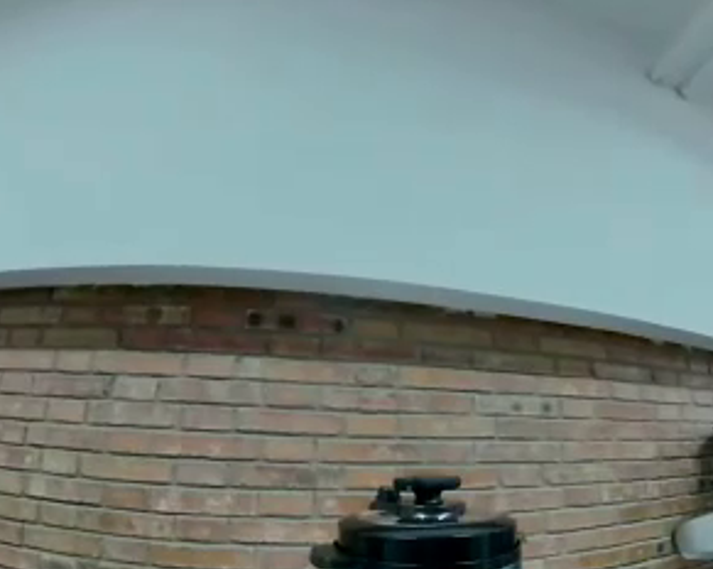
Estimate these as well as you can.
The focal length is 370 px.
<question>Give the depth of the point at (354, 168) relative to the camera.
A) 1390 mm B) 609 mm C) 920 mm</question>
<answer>C</answer>
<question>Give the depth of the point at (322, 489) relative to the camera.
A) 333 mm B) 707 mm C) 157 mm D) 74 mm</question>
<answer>B</answer>
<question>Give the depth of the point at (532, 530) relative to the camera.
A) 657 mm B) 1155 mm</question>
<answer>A</answer>
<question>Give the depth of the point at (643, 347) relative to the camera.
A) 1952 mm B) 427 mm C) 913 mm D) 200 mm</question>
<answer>C</answer>
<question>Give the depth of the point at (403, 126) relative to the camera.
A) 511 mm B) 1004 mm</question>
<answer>B</answer>
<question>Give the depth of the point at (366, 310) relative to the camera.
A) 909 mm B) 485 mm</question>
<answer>A</answer>
